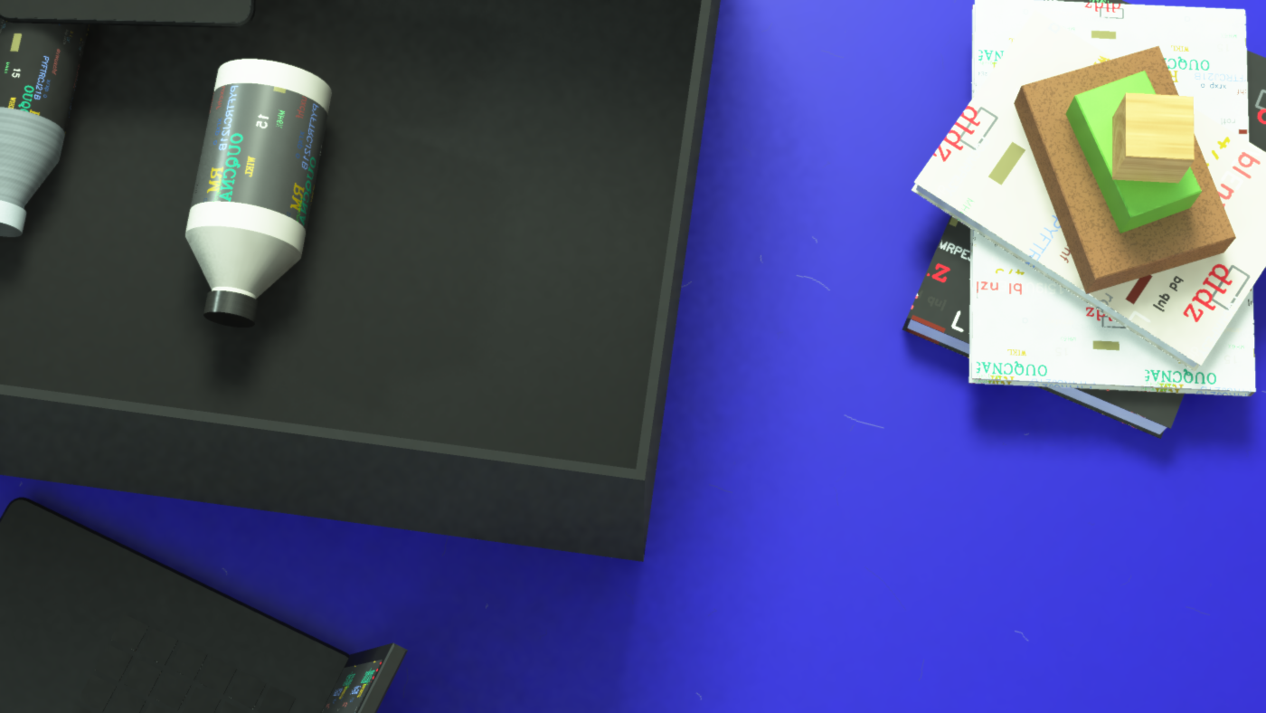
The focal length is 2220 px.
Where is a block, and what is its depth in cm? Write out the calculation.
Location: (1153, 137)
Edge pixels: (1153, 94), (1153, 181)
Span in the image = 181 - 94 = 87 px
Physical span ≈ 4.8 cm
Distance from the camera = focal length * physical span / span in the image = 2220 * 4.8 / 87 = 122.5 cm
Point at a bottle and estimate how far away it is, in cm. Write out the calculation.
Location: (255, 182)
Edge pixels: (227, 325), (278, 62)
Span in the image = sqrt((278 - 227)^2 + (325 - 62)^2) = 268 px
Physical span ≈ 15.6 cm
Distance from the camera = focal length * physical span / span in the image = 2220 * 15.6 / 268 = 129.2 cm
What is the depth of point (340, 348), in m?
1.323
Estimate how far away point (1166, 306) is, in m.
1.278
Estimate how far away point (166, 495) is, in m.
1.296
